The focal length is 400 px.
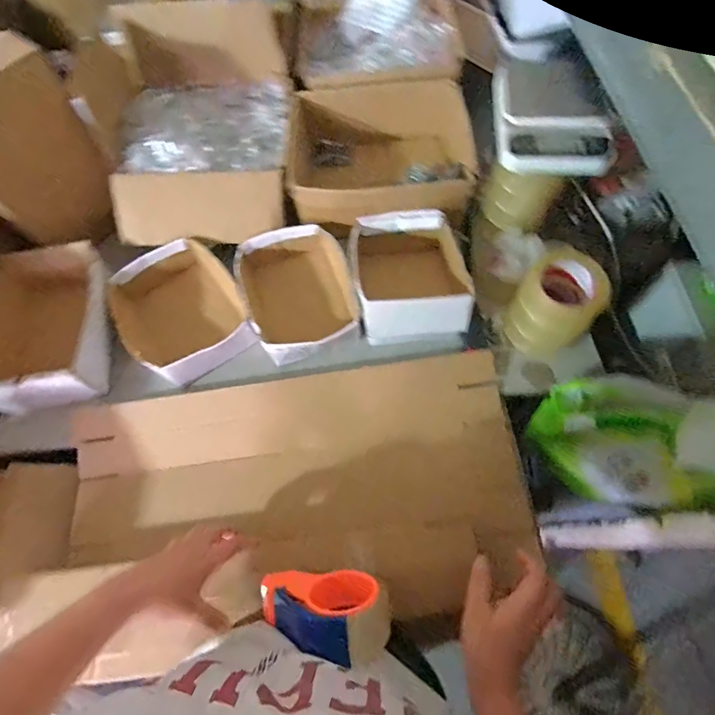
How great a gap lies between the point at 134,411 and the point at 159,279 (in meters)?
0.25

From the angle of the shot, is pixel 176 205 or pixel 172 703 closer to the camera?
pixel 172 703

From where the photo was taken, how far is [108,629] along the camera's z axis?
1.314 feet

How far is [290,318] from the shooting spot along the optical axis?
761mm

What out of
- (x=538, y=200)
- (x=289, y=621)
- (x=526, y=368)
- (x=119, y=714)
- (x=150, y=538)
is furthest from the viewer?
(x=538, y=200)

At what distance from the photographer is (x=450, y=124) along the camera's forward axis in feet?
2.75

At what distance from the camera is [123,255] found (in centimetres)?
71.2

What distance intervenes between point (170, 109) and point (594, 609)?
163.4cm

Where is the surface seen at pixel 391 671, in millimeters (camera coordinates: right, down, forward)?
(35, 320, 409)

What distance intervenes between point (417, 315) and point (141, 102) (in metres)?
0.70

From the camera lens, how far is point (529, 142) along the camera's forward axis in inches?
22.05

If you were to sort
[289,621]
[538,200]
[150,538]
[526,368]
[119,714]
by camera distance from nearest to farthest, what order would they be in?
[119,714]
[289,621]
[150,538]
[526,368]
[538,200]

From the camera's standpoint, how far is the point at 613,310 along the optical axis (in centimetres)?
77.5

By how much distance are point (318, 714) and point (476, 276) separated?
0.67 m

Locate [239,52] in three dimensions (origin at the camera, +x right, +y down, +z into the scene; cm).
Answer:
(-23.5, -60.5, 79.5)

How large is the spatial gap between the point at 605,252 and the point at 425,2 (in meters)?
0.72

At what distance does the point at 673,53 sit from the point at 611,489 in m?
0.57

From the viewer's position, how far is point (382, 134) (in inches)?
33.67

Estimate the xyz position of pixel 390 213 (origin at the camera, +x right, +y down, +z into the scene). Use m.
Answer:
(0.060, -0.259, 0.721)

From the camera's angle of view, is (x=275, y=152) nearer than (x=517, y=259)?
No

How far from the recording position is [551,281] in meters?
0.60

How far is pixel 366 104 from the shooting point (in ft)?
2.68
